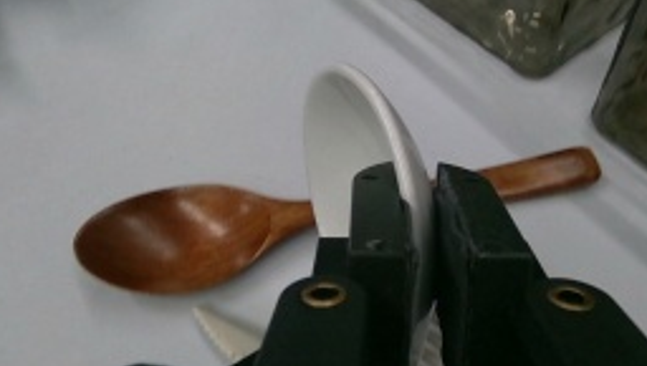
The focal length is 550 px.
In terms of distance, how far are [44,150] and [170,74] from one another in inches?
2.49

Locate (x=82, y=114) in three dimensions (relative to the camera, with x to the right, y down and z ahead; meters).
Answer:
(-0.108, -0.031, 0.254)

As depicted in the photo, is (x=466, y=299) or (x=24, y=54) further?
(x=24, y=54)

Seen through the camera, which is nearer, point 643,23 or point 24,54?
point 643,23

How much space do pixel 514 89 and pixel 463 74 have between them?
0.02 metres

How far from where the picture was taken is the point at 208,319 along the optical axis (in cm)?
18.4

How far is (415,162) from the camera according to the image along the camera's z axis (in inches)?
3.87

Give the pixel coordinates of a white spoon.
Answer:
[362,135]

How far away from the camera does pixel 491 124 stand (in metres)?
0.21

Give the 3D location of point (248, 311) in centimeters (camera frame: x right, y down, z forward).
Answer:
(-2.4, 4.3, 18.6)

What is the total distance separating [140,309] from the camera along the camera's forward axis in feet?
0.63

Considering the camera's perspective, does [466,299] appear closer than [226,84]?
Yes

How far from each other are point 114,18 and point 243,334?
196mm

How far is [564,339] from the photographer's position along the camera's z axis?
60mm

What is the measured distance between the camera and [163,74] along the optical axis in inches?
10.29

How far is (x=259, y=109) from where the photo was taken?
23.8 centimetres

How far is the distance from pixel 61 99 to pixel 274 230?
0.454 ft

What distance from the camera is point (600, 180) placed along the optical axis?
7.61 inches
